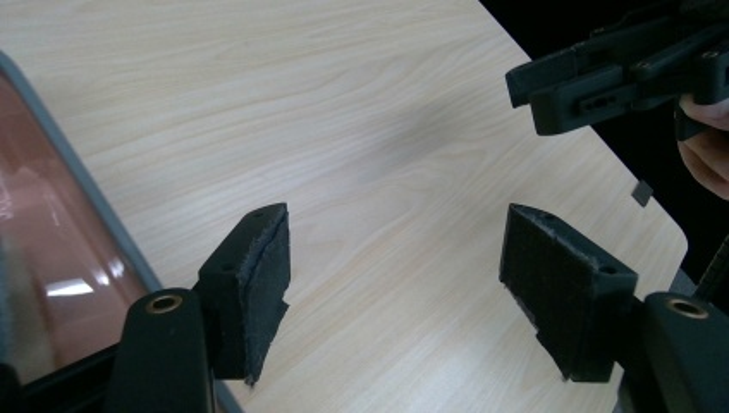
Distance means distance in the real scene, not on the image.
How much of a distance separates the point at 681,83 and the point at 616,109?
0.025 metres

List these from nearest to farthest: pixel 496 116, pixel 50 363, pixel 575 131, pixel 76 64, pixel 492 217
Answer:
1. pixel 50 363
2. pixel 76 64
3. pixel 492 217
4. pixel 496 116
5. pixel 575 131

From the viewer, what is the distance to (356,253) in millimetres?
275

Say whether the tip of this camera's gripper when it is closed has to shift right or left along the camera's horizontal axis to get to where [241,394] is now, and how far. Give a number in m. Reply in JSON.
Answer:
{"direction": "left", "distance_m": 0.078}

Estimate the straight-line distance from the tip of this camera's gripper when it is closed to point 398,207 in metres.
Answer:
0.197

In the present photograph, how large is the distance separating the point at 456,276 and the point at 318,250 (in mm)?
115

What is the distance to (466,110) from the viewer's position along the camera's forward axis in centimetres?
40.5

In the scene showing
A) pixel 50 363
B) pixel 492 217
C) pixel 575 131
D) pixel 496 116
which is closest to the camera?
pixel 50 363

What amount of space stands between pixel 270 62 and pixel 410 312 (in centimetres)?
23.9

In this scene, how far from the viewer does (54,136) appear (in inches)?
5.62

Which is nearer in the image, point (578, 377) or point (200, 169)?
point (578, 377)

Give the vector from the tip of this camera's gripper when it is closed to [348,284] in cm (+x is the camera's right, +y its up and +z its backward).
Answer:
(-2.1, -4.7, -14.8)

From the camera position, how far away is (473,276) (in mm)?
308

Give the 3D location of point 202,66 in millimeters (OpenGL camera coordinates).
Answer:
(-129, 112, -295)

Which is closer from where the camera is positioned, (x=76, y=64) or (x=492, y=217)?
(x=76, y=64)

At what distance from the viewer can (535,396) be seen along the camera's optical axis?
27.9 cm

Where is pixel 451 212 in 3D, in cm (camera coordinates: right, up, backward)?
(7.6, -0.5, -33.0)

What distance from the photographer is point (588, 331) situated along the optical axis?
0.232ft

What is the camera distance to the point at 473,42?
47.4 centimetres

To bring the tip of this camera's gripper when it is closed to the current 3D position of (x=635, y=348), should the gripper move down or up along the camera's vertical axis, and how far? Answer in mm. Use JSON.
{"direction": "down", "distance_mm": 19}

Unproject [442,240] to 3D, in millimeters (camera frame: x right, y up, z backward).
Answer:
(65, -28, -312)

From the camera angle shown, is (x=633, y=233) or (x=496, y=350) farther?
(x=633, y=233)

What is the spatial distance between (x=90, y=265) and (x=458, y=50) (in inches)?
16.70

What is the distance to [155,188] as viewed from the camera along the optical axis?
0.239 m

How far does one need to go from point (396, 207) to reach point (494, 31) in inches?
13.67

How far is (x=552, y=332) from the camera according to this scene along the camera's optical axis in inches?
3.14

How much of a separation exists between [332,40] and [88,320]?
0.307m
